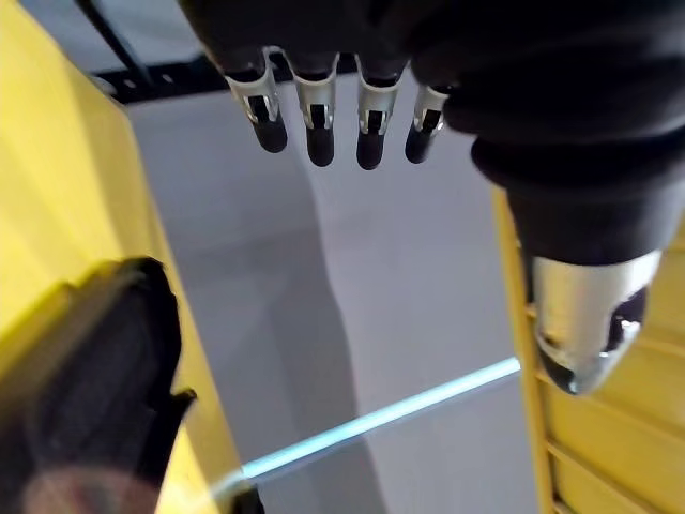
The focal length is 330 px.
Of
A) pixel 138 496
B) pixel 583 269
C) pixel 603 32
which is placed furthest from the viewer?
pixel 138 496

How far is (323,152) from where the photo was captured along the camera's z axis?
0.517 ft

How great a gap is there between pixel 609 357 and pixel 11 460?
118mm

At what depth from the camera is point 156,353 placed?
0.117 m

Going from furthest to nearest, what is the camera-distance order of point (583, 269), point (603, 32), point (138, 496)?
point (138, 496)
point (583, 269)
point (603, 32)

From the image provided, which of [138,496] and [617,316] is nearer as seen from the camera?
[617,316]

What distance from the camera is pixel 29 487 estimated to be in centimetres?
8.1

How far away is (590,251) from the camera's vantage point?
5.3 centimetres

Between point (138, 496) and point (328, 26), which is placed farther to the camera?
point (138, 496)

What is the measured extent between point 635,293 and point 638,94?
0.113 feet

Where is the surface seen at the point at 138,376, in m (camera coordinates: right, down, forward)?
(-0.062, 0.030, 0.099)

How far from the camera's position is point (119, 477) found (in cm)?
8.2

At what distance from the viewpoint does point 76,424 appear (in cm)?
9.1

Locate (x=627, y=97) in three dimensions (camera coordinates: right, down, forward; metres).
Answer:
(0.031, -0.020, 0.037)

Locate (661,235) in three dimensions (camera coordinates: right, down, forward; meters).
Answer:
(0.046, -0.006, 0.049)

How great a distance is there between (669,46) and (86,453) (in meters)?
0.124

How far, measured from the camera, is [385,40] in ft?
0.168

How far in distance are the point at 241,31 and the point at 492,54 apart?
0.132 feet

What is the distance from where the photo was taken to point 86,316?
0.084 m

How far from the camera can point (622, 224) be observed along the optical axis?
4.8cm

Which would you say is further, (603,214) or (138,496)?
(138,496)
